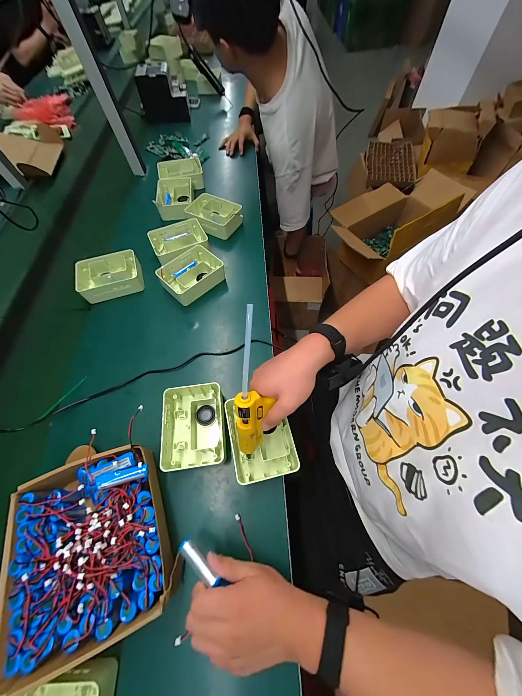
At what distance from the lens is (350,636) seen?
289 millimetres

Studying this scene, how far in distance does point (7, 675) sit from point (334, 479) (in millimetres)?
523

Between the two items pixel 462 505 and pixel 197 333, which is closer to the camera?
pixel 462 505

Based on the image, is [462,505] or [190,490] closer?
[462,505]

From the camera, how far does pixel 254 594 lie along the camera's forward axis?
0.988 ft

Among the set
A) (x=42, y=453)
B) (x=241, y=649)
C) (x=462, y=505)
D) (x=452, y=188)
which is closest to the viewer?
(x=462, y=505)

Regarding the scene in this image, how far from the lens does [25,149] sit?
97.2cm

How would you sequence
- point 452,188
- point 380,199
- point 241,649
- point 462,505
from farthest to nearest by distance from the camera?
point 380,199
point 452,188
point 241,649
point 462,505

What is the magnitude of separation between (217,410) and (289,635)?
1.004ft

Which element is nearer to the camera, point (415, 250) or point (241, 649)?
point (241, 649)

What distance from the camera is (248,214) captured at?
2.618 ft

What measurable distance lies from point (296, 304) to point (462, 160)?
3.955ft

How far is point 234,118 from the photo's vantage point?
3.703 feet

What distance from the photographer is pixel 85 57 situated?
0.663m

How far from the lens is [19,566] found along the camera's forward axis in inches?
12.63

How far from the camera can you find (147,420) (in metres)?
0.489

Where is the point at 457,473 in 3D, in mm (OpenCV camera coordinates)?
(182, 116, 227)

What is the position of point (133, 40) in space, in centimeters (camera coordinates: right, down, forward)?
(-79.2, -190.4, 151.4)

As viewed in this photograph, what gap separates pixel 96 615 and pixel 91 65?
1.200 metres

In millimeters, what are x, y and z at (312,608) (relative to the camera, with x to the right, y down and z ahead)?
(64, 321, 301)

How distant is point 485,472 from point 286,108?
37.99 inches

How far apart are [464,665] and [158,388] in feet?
1.820

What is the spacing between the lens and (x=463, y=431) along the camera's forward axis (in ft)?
0.748
